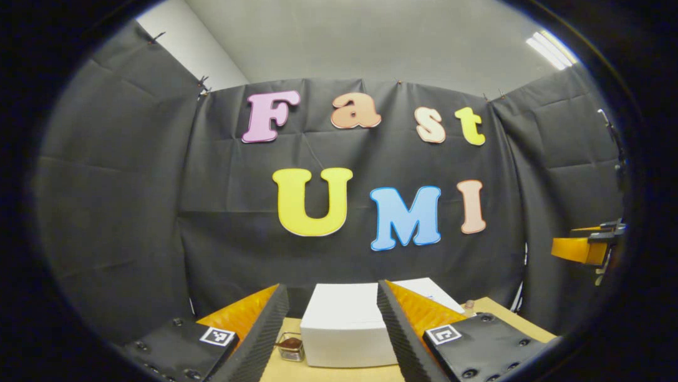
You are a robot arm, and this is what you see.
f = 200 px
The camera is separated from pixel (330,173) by 0.896 meters.
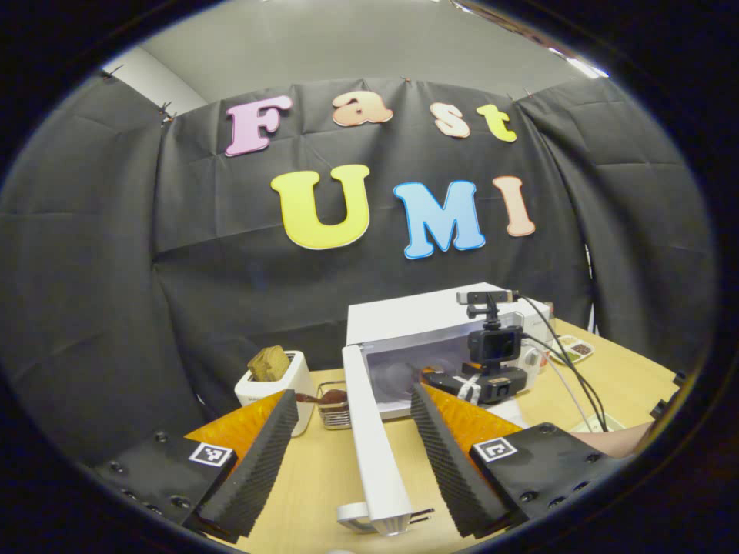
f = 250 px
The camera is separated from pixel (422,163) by 0.896 meters.
